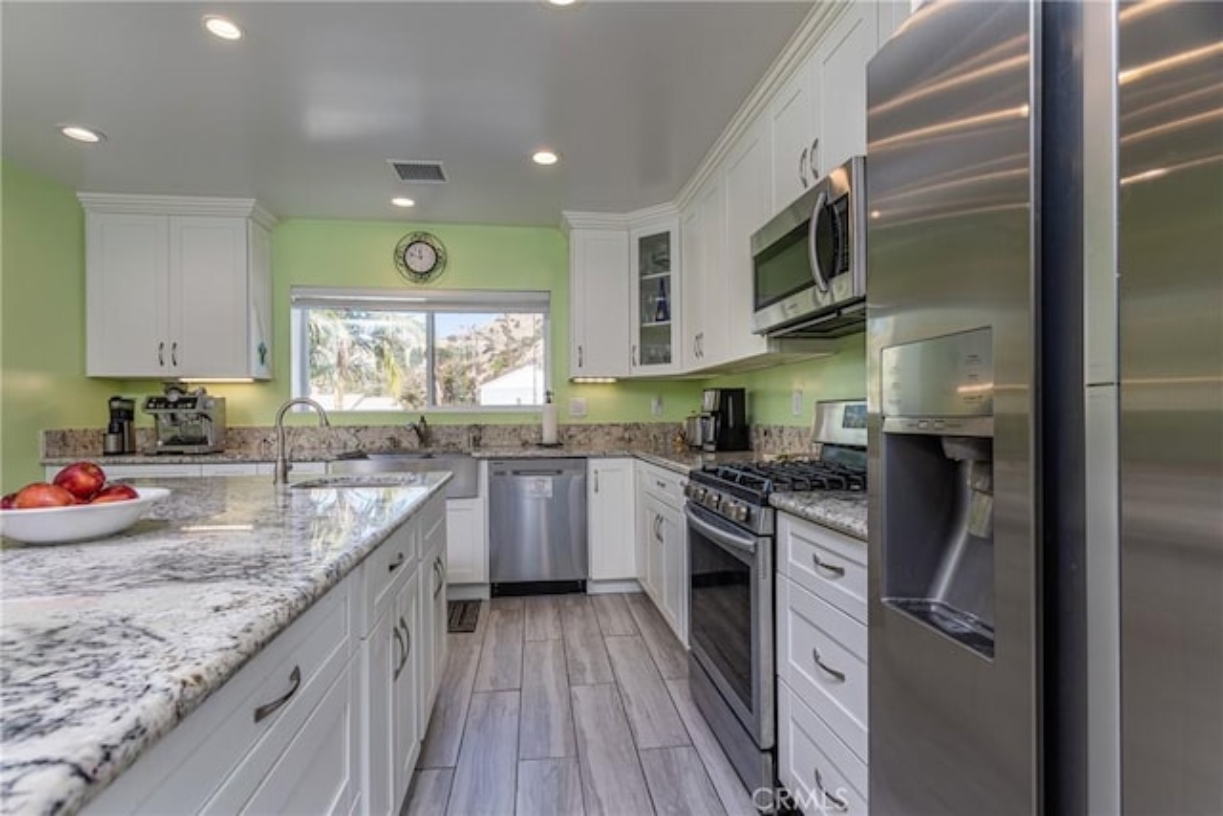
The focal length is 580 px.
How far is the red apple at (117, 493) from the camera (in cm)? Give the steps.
Opposite edges: (91, 500), (139, 495)
Physical size ≈ 9.9 cm
Apparent size = √((139 − 91)² + (500 − 495)²) = 48 px
Depth = focal length × physical size / apparent size = 580 × 9.9 / 48 = 119.6 cm
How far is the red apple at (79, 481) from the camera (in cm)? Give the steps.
Opposite edges: (64, 466), (100, 491)
Physical size ≈ 8.8 cm
Apparent size = √((100 − 64)² + (491 − 466)²) = 44 px
Depth = focal length × physical size / apparent size = 580 × 8.8 / 44 = 116.0 cm
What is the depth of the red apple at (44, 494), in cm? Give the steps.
Opposite edges: (12, 501), (75, 498)
Physical size ≈ 11.9 cm
Apparent size = √((75 − 12)² + (501 − 498)²) = 63 px
Depth = focal length × physical size / apparent size = 580 × 11.9 / 63 = 109.6 cm
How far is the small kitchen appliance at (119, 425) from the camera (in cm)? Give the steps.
Opposite edges: (119, 395), (119, 455)
Physical size ≈ 37.1 cm
Apparent size = 455 − 395 = 60 px
Depth = focal length × physical size / apparent size = 580 × 37.1 / 60 = 358.6 cm
